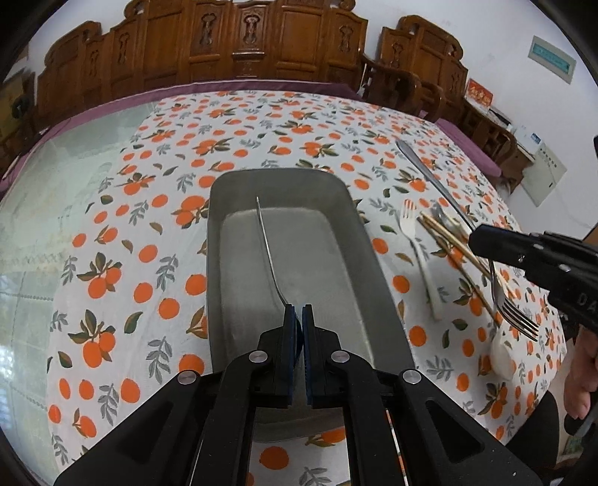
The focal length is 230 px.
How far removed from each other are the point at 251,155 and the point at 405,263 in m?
0.246

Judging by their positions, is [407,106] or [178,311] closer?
[178,311]

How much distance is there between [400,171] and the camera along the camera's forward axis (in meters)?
0.343

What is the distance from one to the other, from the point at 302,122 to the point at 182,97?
331 mm

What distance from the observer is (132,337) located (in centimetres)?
14.8

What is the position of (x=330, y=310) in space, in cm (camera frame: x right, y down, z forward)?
(2.7, 4.8, 19.2)

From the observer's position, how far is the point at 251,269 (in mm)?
202

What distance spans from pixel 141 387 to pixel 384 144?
50.7 centimetres

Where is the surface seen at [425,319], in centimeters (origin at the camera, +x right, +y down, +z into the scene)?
(12.8, 6.6, 20.1)

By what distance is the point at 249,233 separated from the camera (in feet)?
0.728

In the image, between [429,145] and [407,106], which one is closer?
[429,145]

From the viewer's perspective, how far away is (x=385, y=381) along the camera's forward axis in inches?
2.82

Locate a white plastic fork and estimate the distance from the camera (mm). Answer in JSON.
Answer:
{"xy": [411, 228], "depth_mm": 267}

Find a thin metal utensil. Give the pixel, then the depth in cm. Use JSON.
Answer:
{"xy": [267, 247], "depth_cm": 21.7}

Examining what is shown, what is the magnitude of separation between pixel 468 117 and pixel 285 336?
172.8cm

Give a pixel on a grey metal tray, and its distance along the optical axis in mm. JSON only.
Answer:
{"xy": [224, 209], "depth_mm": 219}

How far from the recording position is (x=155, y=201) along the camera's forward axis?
9.08 inches

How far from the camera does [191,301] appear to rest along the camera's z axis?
0.583ft

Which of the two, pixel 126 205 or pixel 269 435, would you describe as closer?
pixel 269 435

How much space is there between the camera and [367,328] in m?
0.183
